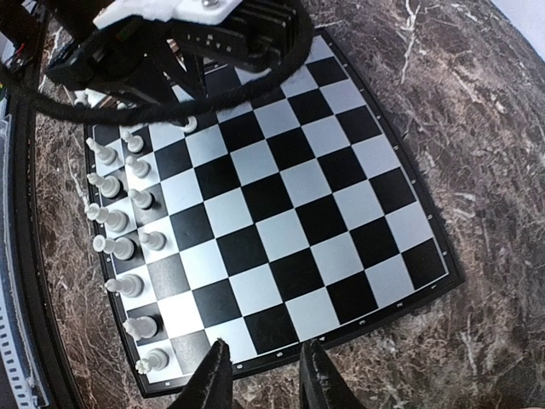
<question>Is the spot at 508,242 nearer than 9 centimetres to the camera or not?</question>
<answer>no</answer>
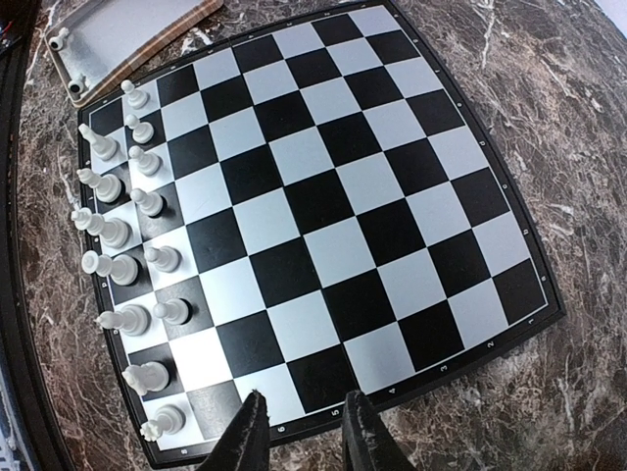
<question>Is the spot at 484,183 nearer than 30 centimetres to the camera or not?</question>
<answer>yes</answer>
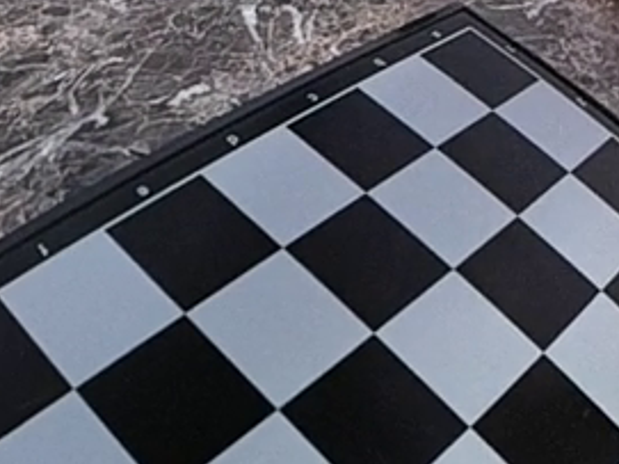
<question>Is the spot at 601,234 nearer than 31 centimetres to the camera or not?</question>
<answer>yes</answer>
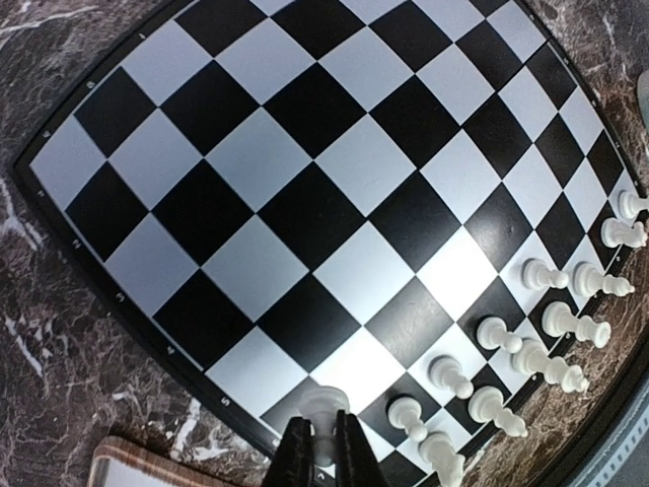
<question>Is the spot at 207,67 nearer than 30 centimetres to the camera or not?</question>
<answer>yes</answer>
